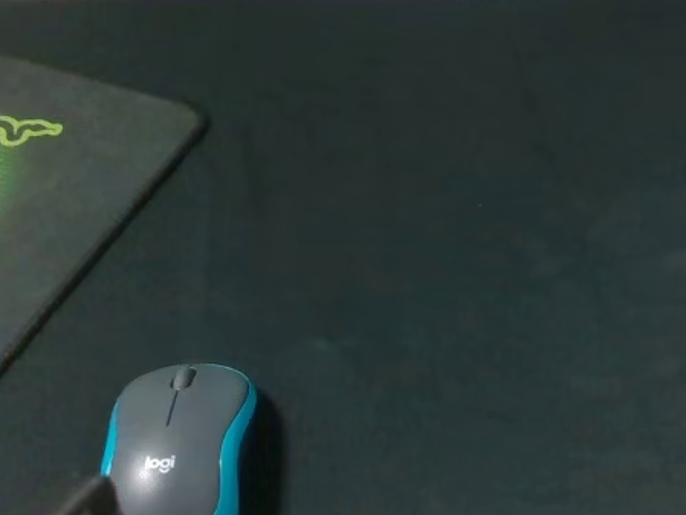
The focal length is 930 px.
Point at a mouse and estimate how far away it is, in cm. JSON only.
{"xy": [181, 417], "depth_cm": 37.8}
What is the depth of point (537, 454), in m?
0.41
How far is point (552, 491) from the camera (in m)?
0.40
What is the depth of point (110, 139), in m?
0.53
